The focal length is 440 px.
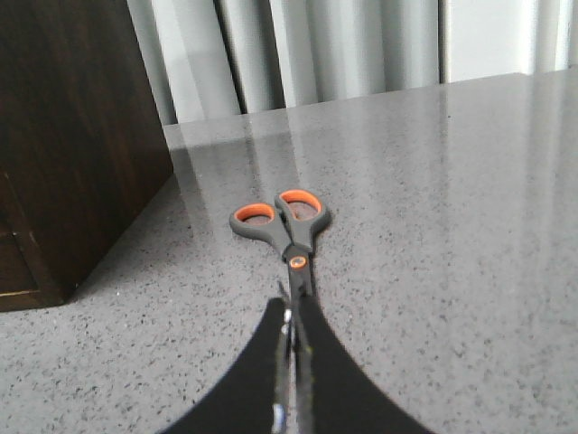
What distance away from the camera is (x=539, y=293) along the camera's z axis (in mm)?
240

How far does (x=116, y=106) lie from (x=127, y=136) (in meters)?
0.03

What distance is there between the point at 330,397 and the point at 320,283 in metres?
0.21

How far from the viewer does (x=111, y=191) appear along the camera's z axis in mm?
369

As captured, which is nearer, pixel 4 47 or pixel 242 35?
pixel 4 47

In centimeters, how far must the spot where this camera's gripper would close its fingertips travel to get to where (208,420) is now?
5.5

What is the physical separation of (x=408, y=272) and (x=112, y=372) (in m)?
0.18

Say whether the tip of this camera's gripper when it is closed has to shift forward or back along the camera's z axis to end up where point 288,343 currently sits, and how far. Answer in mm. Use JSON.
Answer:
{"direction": "back", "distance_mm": 28}

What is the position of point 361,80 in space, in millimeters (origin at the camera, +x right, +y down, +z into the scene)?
(113, -207, 721)

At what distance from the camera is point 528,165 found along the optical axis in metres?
0.39

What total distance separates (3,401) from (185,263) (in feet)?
0.44

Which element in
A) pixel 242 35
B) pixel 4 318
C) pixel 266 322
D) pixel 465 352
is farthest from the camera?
pixel 242 35

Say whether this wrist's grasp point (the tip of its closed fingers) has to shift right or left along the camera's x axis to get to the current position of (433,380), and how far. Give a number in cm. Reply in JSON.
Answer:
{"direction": "right", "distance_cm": 6.2}

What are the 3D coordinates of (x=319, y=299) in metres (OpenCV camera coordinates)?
(0.016, 0.055, 0.263)

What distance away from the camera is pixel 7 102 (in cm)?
26.1

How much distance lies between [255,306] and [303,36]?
0.53m

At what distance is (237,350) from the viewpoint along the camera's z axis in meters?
0.23

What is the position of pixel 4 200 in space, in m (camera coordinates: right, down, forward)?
(-0.169, -0.004, 0.262)

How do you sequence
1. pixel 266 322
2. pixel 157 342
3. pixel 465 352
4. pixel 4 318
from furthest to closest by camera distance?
pixel 4 318 > pixel 157 342 > pixel 465 352 > pixel 266 322

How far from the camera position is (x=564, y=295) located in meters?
0.24

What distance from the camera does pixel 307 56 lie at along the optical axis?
700 mm

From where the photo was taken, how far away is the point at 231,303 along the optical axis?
27.3 centimetres

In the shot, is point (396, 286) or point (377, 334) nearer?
point (377, 334)

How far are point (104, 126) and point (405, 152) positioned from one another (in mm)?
294

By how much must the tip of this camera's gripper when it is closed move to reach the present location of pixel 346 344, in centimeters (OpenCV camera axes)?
(2.7, 3.8, 10.9)

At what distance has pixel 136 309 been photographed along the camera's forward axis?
0.28 m

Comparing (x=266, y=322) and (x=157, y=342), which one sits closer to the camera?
(x=266, y=322)
